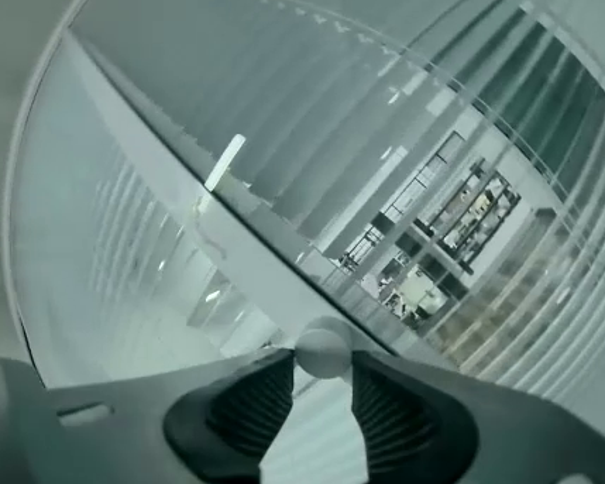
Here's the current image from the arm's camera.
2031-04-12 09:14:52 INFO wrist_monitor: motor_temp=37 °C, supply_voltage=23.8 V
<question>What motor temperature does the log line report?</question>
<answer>The log line reports a motor temperature of 37 °C.</answer>
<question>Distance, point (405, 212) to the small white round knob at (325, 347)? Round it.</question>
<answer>4 in</answer>
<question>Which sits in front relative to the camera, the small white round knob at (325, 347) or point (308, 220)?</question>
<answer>the small white round knob at (325, 347)</answer>
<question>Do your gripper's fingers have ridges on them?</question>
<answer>Yes, both of my dark fingers have ridges.</answer>
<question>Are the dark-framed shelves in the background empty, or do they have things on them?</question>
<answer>The shelves have things on them.</answer>
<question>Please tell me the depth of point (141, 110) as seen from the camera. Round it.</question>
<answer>7 in</answer>
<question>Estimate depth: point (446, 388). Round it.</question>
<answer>2 in</answer>
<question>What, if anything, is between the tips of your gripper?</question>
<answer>A pale, round, knob-like object is between my fingertips.</answer>
